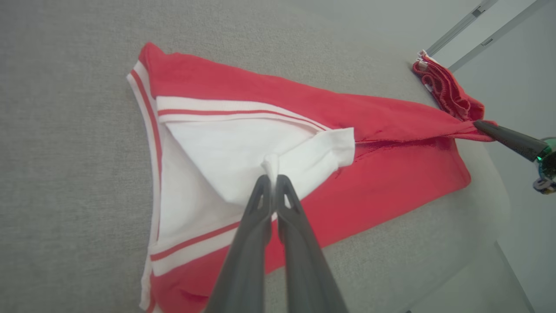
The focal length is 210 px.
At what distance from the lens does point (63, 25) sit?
0.549 ft

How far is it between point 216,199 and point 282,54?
204 millimetres

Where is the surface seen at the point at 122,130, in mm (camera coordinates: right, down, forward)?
(-108, -14, 150)

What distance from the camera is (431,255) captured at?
0.799 ft

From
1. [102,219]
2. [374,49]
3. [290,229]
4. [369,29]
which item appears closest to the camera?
[290,229]

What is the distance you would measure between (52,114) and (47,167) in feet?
0.124

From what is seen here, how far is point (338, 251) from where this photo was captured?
0.187 meters

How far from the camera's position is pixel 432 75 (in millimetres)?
430

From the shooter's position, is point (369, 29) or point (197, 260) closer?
point (197, 260)

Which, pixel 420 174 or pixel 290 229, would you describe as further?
pixel 420 174

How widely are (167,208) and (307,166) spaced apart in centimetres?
9.5

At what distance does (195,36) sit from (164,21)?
3.3cm

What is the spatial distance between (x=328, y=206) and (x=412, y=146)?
17.0 cm

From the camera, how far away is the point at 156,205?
13.8cm

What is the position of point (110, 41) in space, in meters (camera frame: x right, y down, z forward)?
(-0.141, -0.094, 0.178)

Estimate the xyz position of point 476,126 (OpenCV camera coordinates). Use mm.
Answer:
(283, -35, 292)

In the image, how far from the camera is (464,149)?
1.296 ft

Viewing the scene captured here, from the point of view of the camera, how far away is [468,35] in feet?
2.854

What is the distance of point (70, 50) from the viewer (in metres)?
0.160

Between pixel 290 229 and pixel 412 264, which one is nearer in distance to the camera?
pixel 290 229

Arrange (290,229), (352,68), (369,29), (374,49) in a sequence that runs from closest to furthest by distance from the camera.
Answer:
(290,229) → (352,68) → (374,49) → (369,29)

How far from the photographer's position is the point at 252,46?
0.820ft

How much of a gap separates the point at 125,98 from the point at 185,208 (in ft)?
0.322
